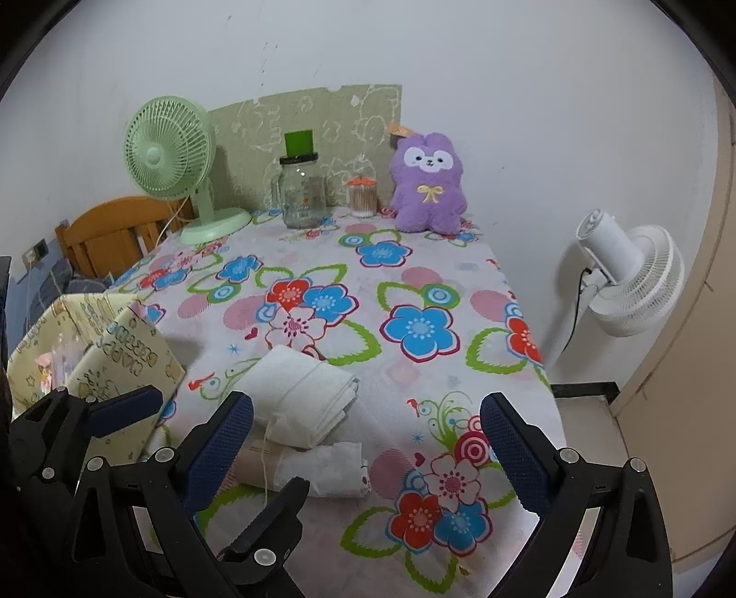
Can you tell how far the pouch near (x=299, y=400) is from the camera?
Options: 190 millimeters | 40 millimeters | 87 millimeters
190 millimeters
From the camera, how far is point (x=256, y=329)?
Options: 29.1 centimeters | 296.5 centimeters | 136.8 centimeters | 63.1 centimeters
29.1 centimeters
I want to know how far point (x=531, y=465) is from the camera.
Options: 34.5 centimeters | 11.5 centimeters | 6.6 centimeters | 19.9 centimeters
6.6 centimeters
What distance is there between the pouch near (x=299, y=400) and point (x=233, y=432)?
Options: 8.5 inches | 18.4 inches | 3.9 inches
3.9 inches
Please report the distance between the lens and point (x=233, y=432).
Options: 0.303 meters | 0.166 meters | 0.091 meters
0.091 meters
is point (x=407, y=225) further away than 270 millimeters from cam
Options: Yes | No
Yes
